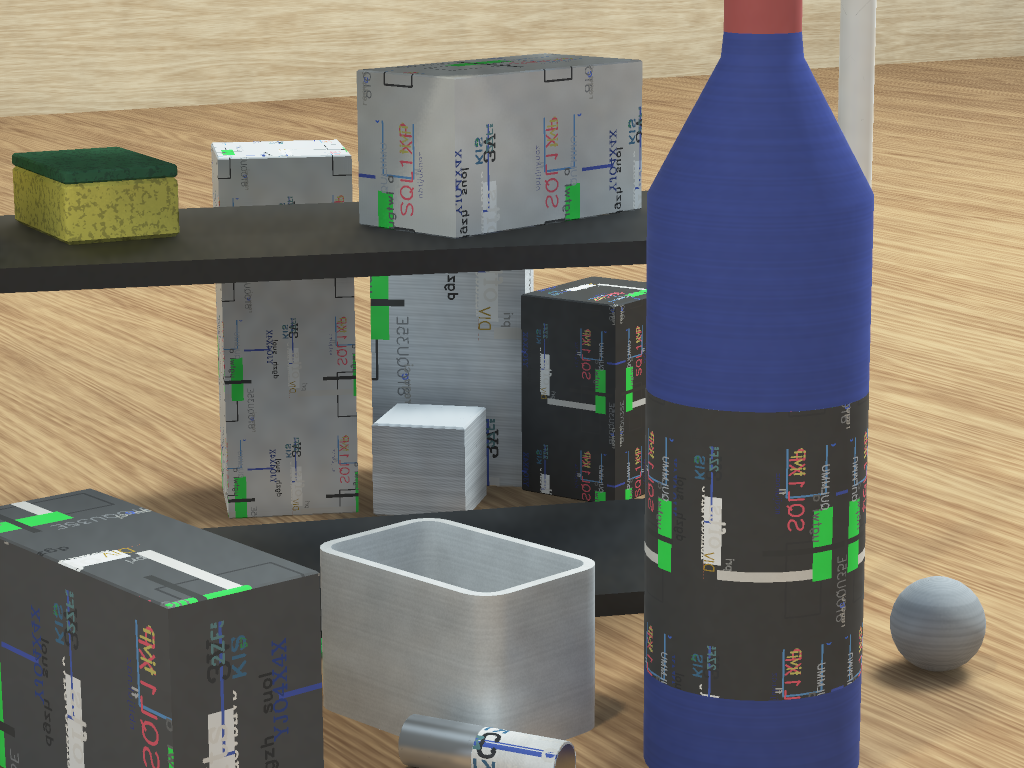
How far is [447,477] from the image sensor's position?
1.344m

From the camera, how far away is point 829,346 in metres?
0.917

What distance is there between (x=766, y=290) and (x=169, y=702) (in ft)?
0.877

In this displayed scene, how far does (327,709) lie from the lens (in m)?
1.049

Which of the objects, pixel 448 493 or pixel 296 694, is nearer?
pixel 296 694

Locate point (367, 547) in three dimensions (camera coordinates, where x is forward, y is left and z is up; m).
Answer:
(1.060, 0.063, -0.072)

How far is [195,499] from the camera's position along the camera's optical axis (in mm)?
1395

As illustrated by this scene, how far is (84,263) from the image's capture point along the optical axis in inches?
42.75

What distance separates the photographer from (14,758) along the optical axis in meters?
0.974

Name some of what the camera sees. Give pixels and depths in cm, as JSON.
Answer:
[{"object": "battery", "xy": [477, 746], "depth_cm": 95.9}]

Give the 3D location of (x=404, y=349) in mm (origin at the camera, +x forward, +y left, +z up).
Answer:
(1410, 63, 20)

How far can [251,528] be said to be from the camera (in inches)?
50.88

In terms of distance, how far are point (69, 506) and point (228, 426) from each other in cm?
34.3

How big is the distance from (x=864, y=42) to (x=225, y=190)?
371mm

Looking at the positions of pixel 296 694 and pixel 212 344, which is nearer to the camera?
pixel 296 694

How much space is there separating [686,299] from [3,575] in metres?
0.292

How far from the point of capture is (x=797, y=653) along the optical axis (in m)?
0.938

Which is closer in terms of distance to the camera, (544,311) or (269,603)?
(269,603)
